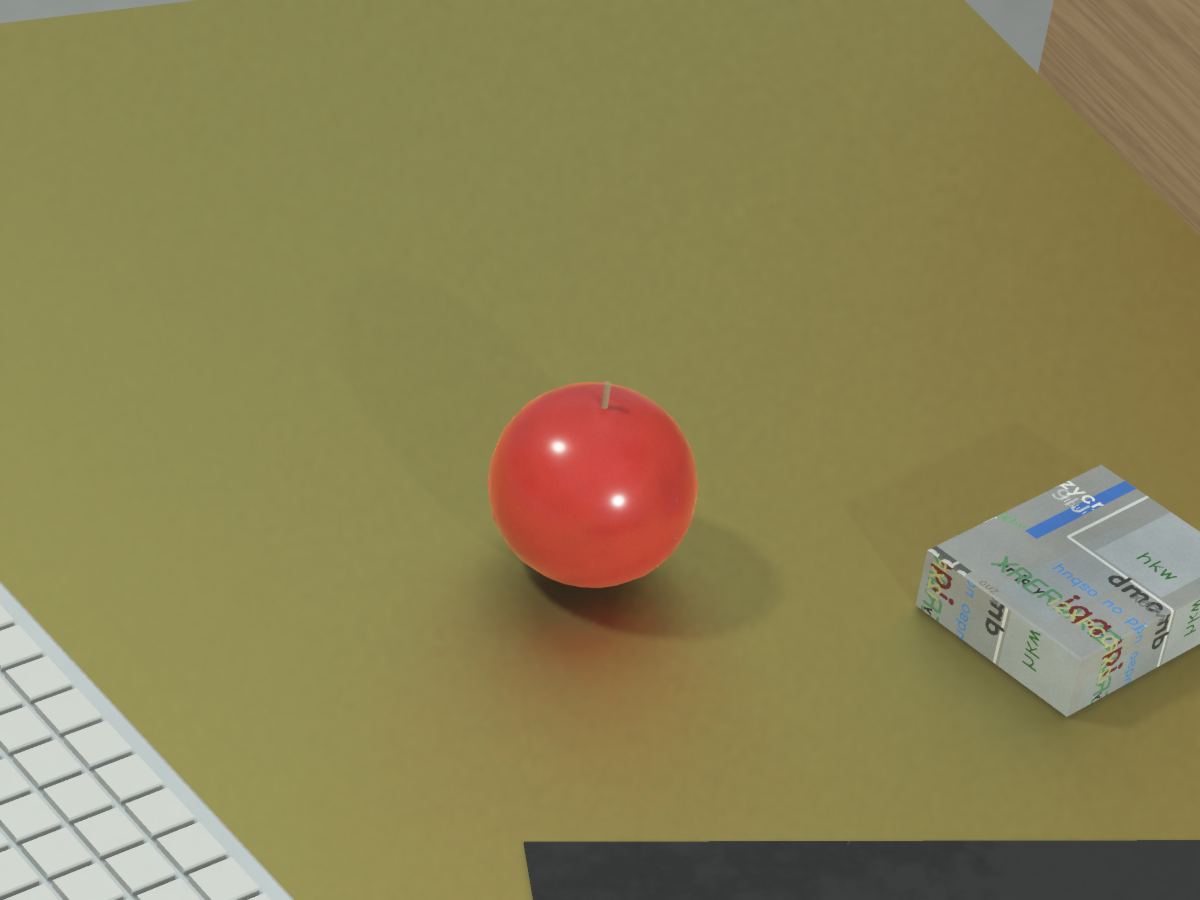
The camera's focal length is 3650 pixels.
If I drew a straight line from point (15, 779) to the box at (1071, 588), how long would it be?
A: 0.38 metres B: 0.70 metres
A

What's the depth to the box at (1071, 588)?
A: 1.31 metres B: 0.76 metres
A

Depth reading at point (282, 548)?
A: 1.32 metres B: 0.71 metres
A

